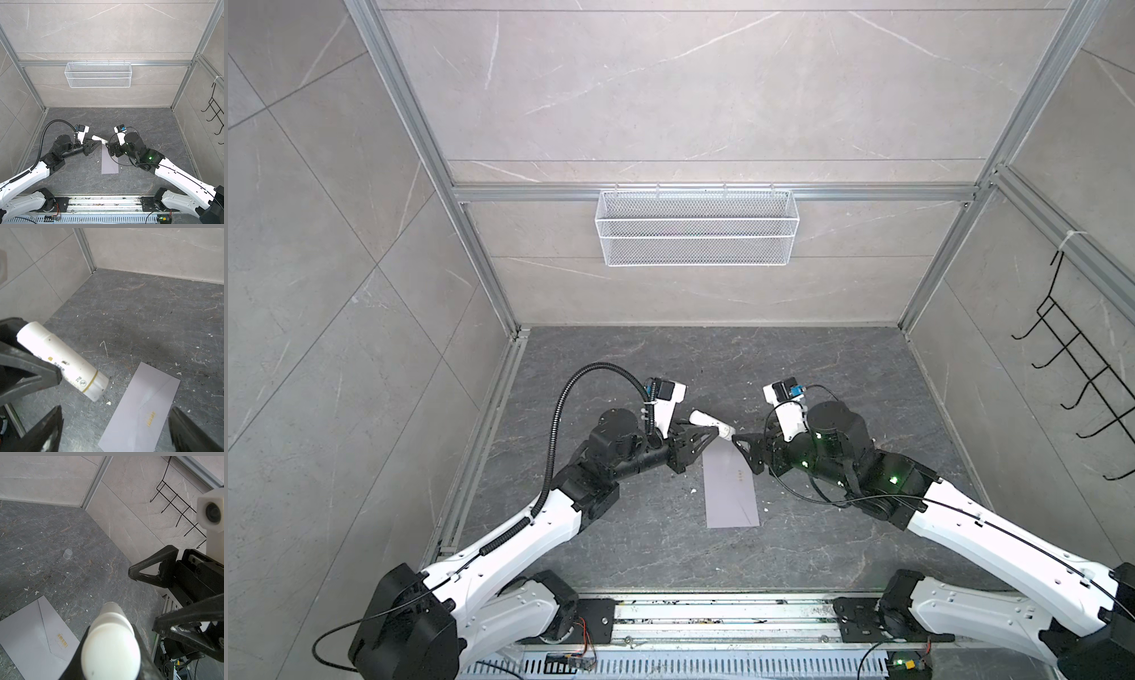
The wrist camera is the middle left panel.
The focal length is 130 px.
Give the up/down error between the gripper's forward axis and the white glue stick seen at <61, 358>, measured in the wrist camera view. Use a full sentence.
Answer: In tool coordinates, the vertical delta from the gripper's pointing axis to the white glue stick seen at <61, 358> is 2.4 cm up.
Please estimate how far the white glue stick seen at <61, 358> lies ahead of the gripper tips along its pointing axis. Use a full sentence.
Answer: Moving straight along its axis, the tool tip reaches the level of the white glue stick seen at <61, 358> after 3.3 cm.
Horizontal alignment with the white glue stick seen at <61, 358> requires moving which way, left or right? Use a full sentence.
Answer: In this image, the white glue stick seen at <61, 358> sits on the gripper's left.
